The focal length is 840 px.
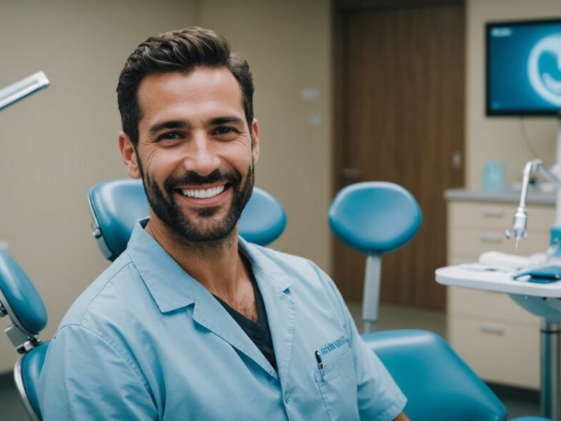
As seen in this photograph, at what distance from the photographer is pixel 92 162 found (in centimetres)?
443

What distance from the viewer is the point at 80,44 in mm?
4351

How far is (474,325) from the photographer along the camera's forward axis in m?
3.75

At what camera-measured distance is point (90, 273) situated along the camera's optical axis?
447cm

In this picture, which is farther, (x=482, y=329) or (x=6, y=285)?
(x=482, y=329)

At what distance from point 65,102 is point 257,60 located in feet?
4.64

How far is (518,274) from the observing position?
2.38m

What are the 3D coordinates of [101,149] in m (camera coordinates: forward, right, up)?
(4.48, -0.96, 0.33)

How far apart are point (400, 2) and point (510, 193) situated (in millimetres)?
1707

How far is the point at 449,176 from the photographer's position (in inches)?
195

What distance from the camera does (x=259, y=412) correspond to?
129cm

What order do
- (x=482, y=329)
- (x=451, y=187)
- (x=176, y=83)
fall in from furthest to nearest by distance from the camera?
(x=451, y=187), (x=482, y=329), (x=176, y=83)

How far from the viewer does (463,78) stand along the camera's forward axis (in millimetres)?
4821

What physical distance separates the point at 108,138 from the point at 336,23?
1620mm

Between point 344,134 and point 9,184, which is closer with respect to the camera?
point 9,184

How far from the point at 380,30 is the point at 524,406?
8.13 ft

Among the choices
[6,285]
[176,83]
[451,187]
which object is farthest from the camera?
[451,187]

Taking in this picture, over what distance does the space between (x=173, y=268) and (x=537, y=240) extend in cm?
262

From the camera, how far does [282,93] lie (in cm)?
519

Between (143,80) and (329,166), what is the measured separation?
3.92m

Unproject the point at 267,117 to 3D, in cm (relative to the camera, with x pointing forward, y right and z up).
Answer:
(521, -8, 58)

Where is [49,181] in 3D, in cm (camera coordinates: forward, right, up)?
(419, -116, 14)

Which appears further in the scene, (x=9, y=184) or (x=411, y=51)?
(x=411, y=51)
